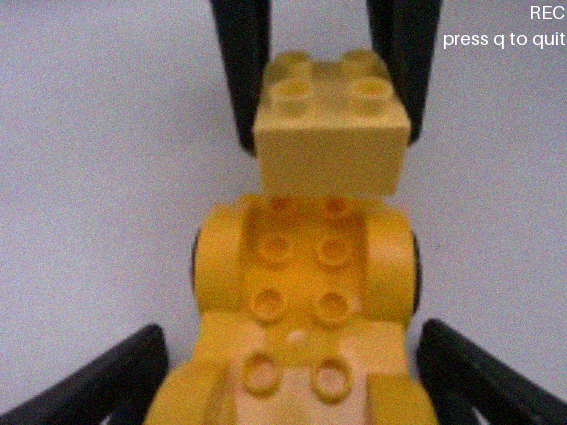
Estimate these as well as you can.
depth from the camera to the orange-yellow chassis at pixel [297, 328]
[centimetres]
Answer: 8.6
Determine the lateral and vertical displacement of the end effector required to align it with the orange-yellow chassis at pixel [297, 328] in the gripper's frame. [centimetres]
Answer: right 0.1, then up 1.0
